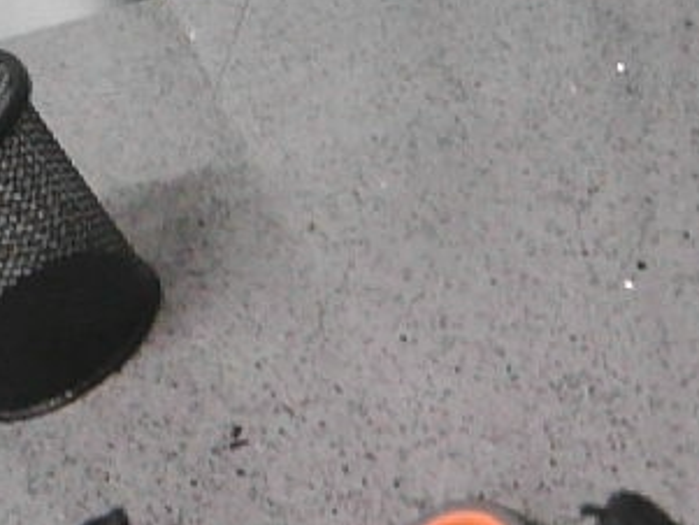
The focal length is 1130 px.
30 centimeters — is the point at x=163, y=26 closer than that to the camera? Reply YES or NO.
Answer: NO
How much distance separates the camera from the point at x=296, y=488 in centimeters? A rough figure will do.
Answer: 33 centimeters
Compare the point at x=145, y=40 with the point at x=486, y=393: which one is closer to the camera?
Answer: The point at x=486, y=393
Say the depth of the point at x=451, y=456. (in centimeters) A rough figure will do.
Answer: 31 centimeters
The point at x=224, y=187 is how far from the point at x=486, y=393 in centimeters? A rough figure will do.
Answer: 17 centimeters
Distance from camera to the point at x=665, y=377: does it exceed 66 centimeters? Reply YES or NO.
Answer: NO
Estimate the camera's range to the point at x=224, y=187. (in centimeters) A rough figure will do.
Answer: 45 centimeters
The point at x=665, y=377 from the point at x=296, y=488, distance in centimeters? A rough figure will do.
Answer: 11 centimeters
